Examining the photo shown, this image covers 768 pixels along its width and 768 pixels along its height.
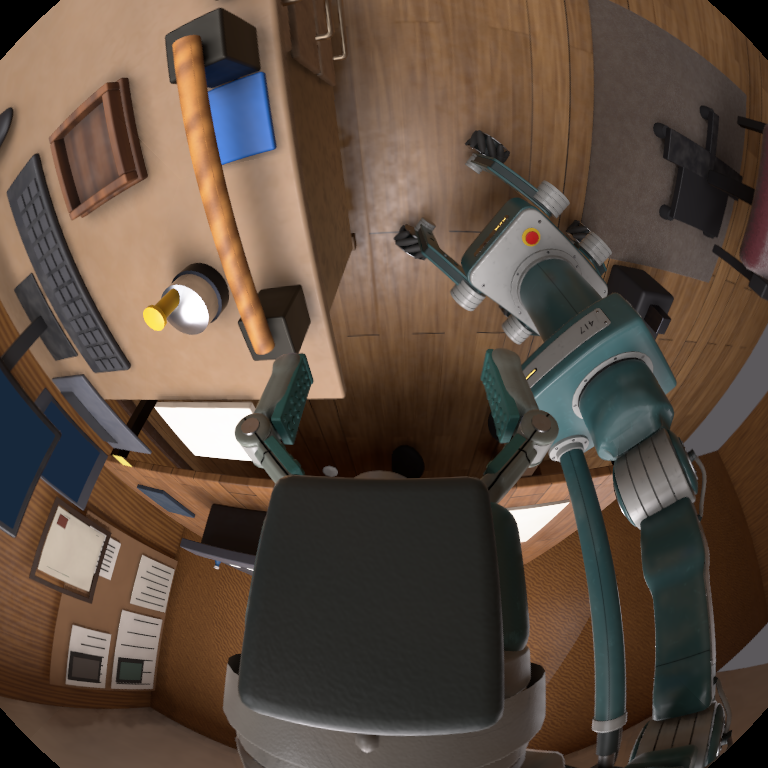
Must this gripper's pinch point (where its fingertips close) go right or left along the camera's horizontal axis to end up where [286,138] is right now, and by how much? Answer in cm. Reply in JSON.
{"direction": "left", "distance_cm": 12.1}

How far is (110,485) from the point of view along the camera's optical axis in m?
1.617

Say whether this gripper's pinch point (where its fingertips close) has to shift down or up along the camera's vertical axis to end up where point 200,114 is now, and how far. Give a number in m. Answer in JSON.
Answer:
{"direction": "up", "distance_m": 0.233}

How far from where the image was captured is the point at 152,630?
145.0cm

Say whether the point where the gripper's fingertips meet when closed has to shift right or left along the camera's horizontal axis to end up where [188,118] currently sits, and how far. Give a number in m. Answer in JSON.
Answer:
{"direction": "left", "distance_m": 0.180}

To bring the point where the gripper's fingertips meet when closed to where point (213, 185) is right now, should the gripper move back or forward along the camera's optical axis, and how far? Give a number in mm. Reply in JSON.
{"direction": "forward", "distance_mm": 90}

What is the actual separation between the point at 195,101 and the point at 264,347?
11.51 inches

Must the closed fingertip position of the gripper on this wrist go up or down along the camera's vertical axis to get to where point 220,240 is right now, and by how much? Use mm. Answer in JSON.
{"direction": "up", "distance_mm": 136}

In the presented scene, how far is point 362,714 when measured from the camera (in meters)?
0.018

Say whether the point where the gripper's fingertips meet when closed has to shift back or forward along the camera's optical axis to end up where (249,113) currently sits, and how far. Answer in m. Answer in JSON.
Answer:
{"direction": "forward", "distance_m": 0.107}

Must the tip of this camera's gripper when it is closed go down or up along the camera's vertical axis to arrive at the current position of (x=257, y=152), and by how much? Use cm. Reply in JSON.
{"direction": "up", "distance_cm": 27.0}

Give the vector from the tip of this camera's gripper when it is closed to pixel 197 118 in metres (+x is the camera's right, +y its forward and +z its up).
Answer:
(-0.171, 0.038, 0.229)

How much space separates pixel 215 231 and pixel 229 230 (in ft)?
0.048

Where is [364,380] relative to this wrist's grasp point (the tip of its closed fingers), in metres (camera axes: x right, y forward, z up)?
(-0.108, 1.477, 0.010)

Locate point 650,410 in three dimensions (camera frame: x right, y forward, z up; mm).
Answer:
(359, 295, -36)

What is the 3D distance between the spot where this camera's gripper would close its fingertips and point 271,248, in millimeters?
350

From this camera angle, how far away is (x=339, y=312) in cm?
130.1

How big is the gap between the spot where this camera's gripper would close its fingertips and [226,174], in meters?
0.378

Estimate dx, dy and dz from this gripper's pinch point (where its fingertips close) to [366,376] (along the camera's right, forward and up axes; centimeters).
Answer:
(-9.6, 145.6, 3.1)
